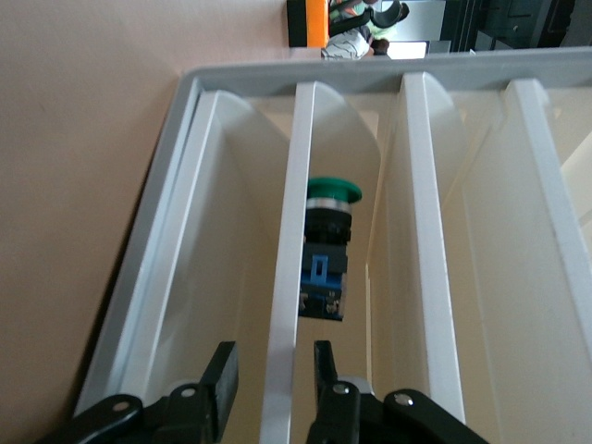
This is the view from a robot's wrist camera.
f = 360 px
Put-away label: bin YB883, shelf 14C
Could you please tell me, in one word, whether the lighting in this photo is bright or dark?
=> Bright
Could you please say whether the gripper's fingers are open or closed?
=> Open, with a gap between them
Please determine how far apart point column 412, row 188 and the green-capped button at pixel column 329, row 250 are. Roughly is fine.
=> 54 millimeters
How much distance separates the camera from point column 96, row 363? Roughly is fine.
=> 164 millimeters
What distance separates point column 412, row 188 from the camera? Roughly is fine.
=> 188 millimeters
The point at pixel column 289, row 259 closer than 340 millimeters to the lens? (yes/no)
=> Yes
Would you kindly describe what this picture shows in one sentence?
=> A black two-fingered gripper is positioned over a light-coloured tray with several compartments, one of which holds a push button with a green cap.
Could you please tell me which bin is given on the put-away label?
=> The label gives bin YB883.
